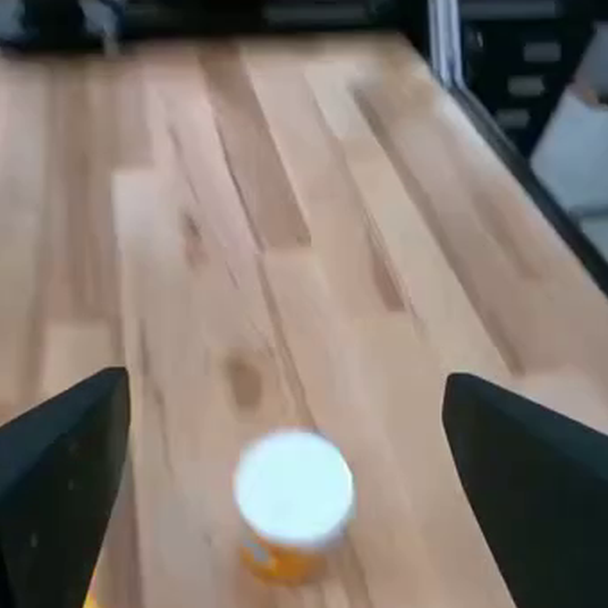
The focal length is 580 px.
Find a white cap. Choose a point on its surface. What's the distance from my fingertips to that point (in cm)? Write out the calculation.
Where the fingertips would meet: at (297, 403), depth ~ 11.0 cm
White cap: at (294, 485), depth ~ 21.7 cm
Ahead = object depth - fingertip depth = 21.7 - 11.0 = 10.7 cm
Right of the fingertips ~ 0.9 cm
Down from the fingertips ~ 5.0 cm
Straight-line distance = sqrt(ahead**2 + right**2 + down**2) = sqrt(10.7**2 + 0.9**2 + 5.0**2) = 11.8 cm
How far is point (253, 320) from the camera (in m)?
0.348
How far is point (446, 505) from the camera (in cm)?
28.0
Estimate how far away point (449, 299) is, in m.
0.369
